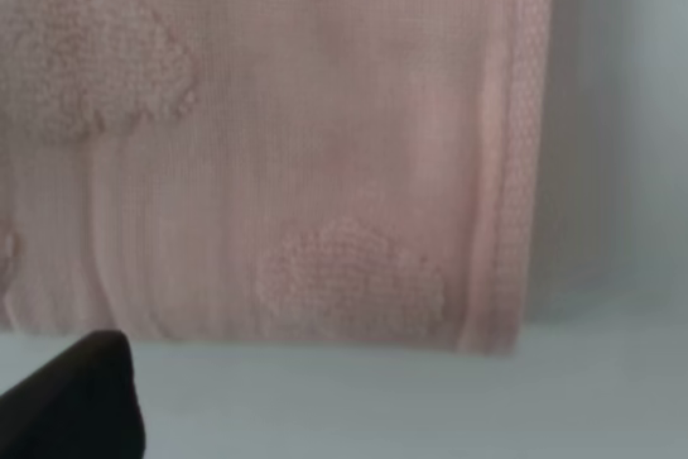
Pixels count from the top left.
**Question:** Based on the wrist camera, what up or down move of the end effector aligns it with the pink towel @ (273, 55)?
**Answer:** 4 centimeters up

**Question:** For alignment with the pink towel, what lateral step should the arm take?
**Answer:** 3 centimeters left

**Question:** How far ahead along the tool axis is the pink towel from the TCP?
**Answer:** approximately 4 centimeters

